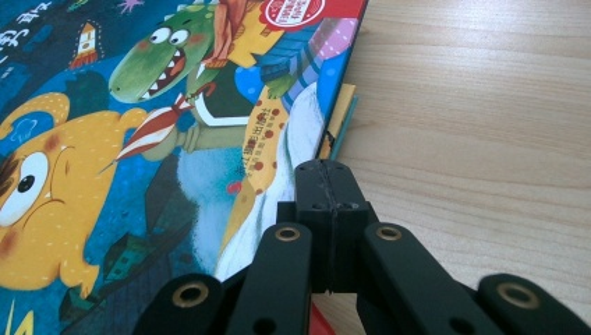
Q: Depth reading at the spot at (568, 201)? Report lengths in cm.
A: Somewhere near 11.1 centimeters.
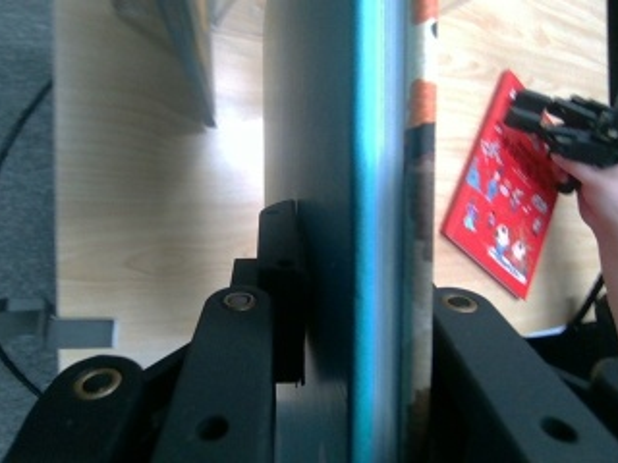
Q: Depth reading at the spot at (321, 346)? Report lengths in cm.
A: Somewhere near 7.7 centimeters.
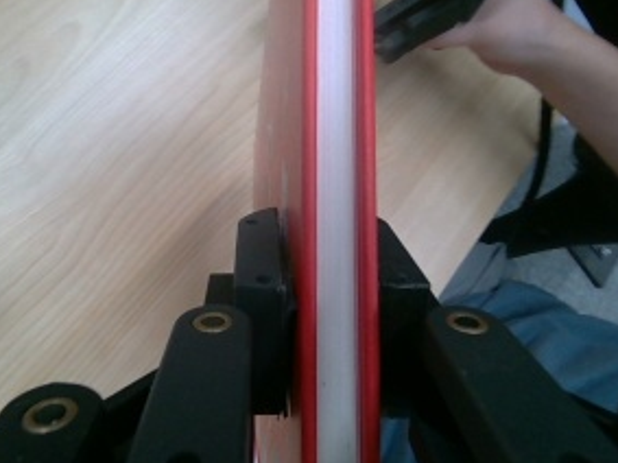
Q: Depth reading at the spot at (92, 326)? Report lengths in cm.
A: Somewhere near 29.6 centimeters.
